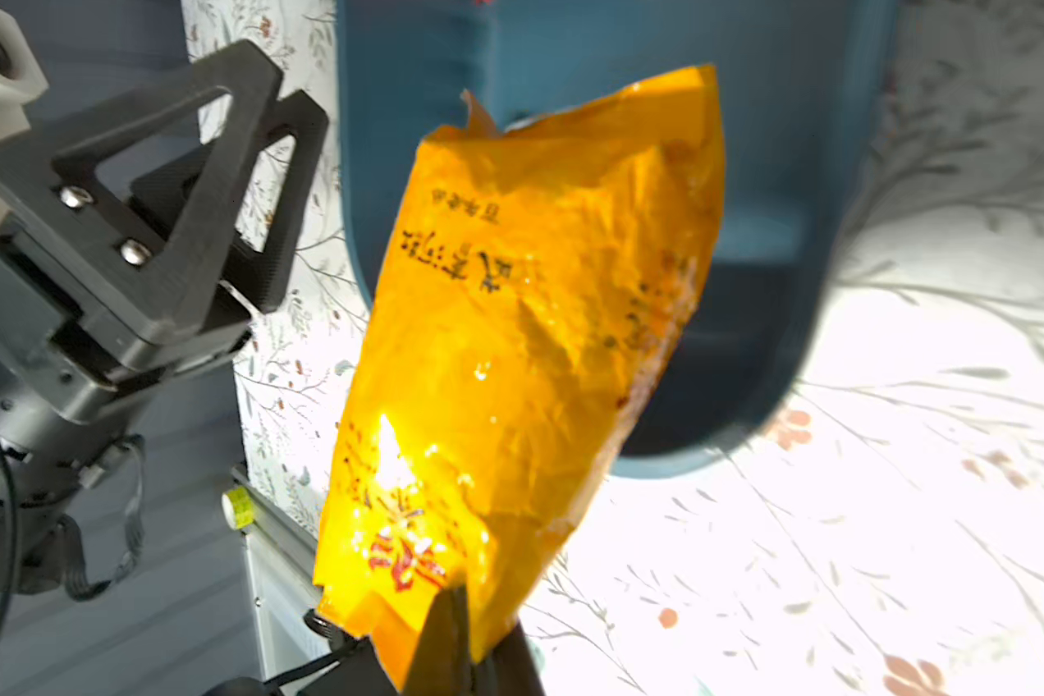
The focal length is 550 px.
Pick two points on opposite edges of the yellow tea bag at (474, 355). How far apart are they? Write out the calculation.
Physical size ≈ 4.7 cm
Endpoints: (368, 326), (645, 402)
Apparent size = √((645 - 368)² + (402 - 326)²) = 287 px
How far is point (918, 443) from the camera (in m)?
0.148
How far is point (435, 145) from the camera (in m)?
0.093
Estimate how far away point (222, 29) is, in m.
0.423
